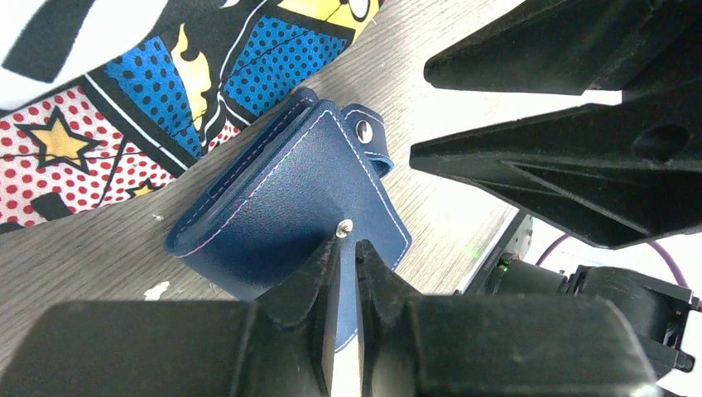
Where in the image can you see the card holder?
column 281, row 198
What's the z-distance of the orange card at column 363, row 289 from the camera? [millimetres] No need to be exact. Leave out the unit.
No orange card visible
